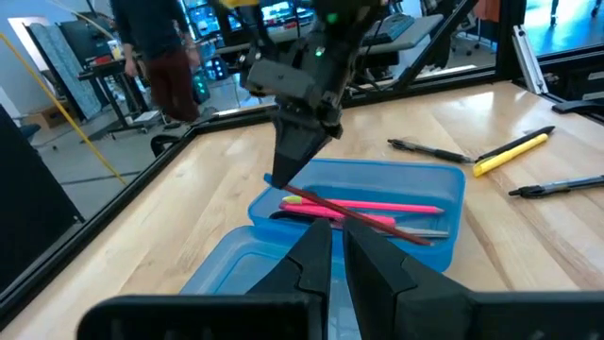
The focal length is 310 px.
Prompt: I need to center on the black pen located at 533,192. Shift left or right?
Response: right

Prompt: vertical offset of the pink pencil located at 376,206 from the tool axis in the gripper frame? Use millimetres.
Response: It's 100 mm down in the gripper's frame.

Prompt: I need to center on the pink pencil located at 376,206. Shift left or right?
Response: right

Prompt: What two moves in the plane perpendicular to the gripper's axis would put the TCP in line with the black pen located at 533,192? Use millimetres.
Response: Shift 235 mm right and 74 mm down.

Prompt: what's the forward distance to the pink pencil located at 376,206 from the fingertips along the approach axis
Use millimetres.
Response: 221 mm or so.

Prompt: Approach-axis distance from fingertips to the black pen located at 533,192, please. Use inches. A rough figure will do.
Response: 8 in from the fingertips.

